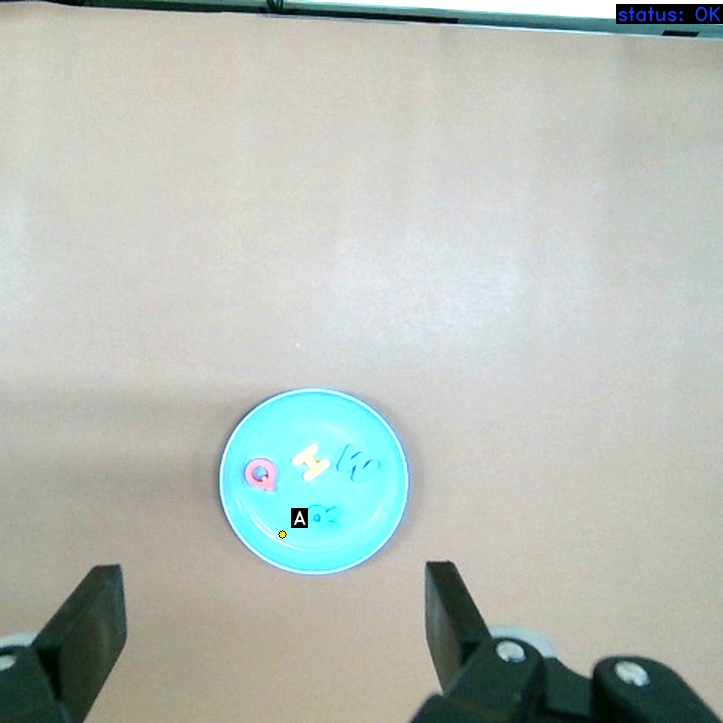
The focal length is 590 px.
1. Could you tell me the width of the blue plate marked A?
About 200 millimetres
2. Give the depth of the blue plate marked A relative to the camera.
About 633 millimetres
